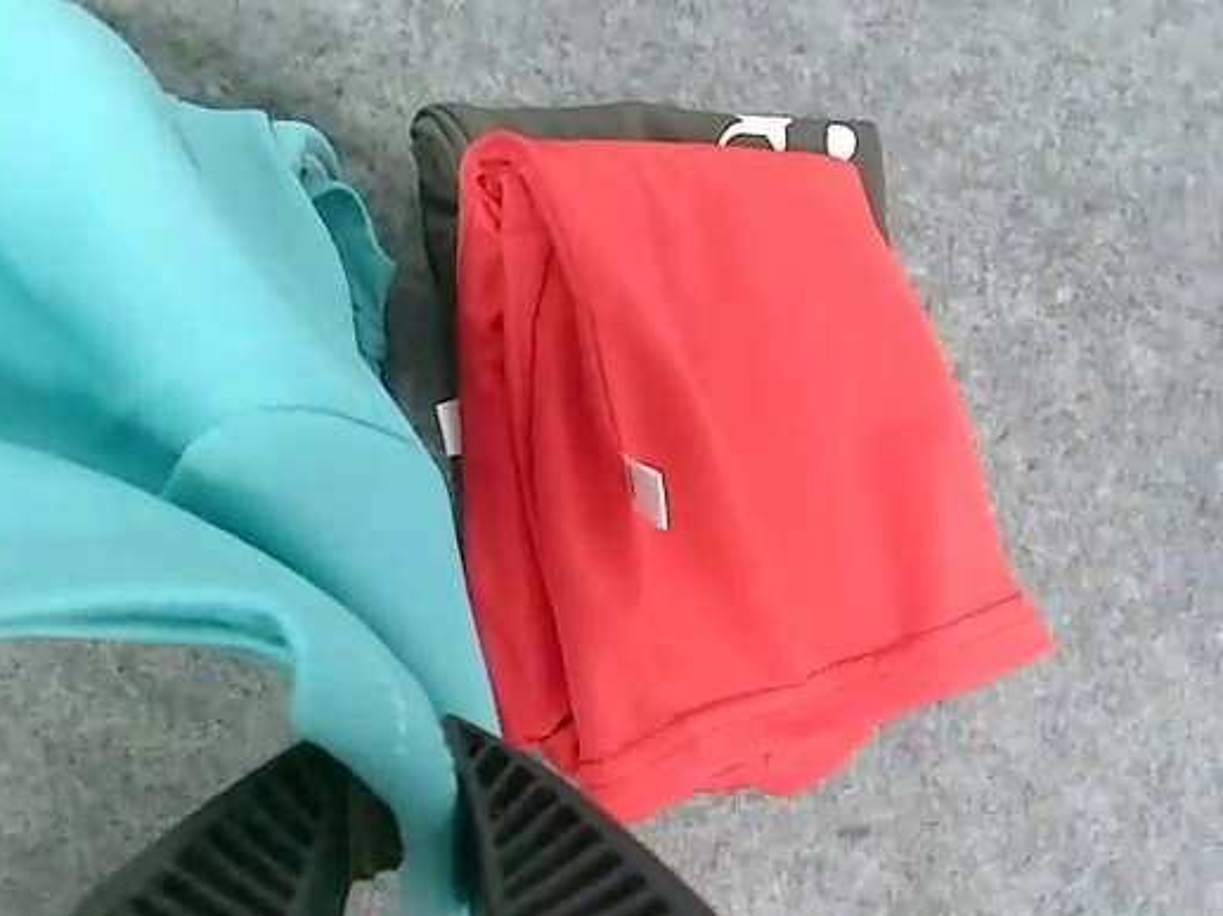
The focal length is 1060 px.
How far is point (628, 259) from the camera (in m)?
0.244
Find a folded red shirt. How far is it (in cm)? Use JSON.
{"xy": [727, 474], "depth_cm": 27.3}
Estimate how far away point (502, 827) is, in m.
0.112
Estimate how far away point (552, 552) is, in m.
0.255
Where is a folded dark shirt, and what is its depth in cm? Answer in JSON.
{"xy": [431, 285], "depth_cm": 29.9}
